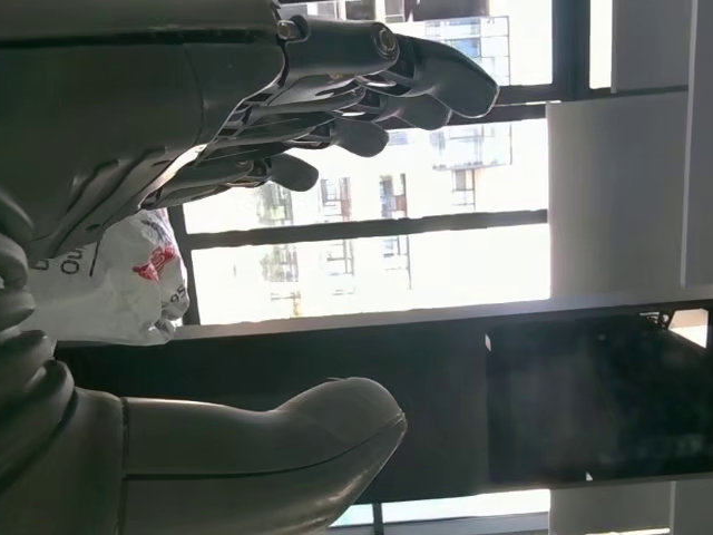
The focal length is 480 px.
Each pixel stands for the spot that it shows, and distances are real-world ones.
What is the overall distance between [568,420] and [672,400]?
7.9 centimetres

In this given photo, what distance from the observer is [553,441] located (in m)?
0.347

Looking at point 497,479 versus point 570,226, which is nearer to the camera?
point 497,479

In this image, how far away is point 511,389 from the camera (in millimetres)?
340

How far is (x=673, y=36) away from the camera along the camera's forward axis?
185.9 centimetres

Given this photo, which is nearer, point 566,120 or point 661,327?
point 661,327

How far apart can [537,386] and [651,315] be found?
0.095m

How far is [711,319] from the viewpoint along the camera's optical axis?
342mm

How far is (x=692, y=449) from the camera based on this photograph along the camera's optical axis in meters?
0.355

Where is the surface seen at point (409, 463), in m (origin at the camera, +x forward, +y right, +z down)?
(0.348, 0.038, 0.143)

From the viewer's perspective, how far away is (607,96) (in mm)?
1926

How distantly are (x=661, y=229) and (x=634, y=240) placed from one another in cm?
11.5

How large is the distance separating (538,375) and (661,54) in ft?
6.824

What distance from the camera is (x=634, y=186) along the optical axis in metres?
1.926

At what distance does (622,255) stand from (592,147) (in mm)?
454

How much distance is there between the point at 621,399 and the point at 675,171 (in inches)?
77.53

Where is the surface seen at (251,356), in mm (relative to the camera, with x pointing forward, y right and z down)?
(339, -75, 63)

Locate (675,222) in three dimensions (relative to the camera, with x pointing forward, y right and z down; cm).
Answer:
(192.6, 128.7, -18.2)

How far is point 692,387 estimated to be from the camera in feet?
1.141

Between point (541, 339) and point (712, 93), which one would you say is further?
point (712, 93)

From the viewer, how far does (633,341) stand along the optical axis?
0.340 meters
